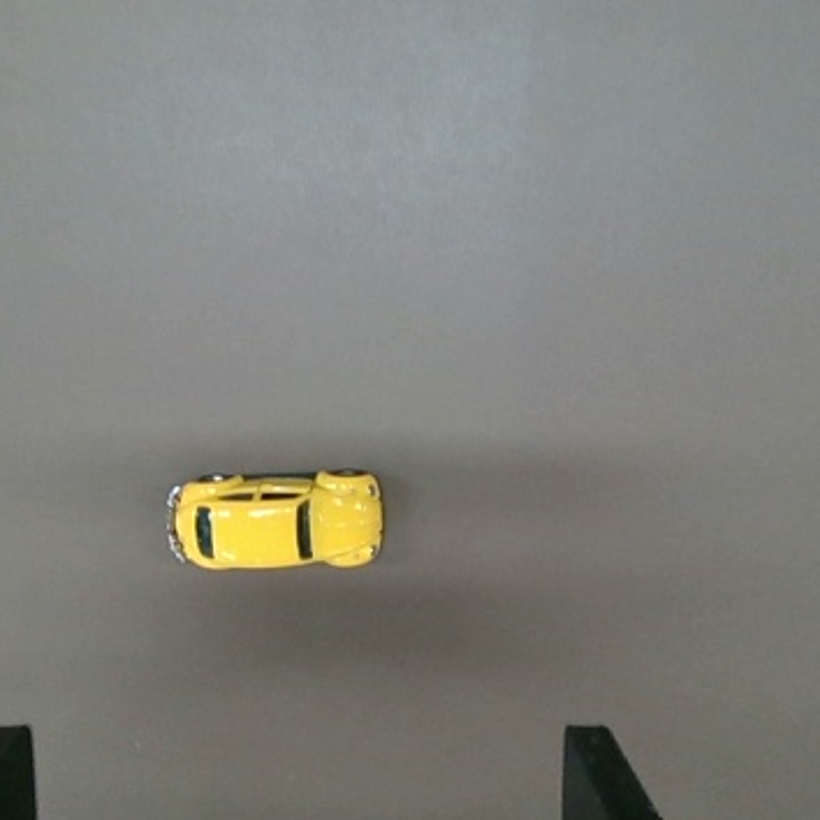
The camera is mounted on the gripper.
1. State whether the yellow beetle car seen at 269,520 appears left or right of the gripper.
left
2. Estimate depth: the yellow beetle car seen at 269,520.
43.6 cm
